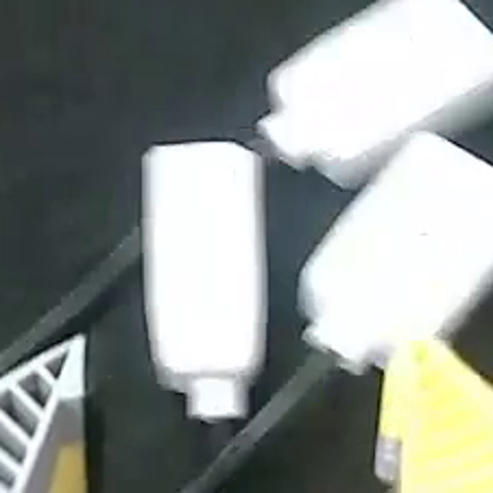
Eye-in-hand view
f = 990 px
The length of the boxy white socket is what? Answer in a sentence.
I'd guess 0.058 metres.
Let's figure out how wide the boxy white socket is. Tell me briefly.
About 0.026 metres across.
What's the camera depth reading for the boxy white socket? Answer in a sentence.
The camera is 0.205 metres from the boxy white socket.
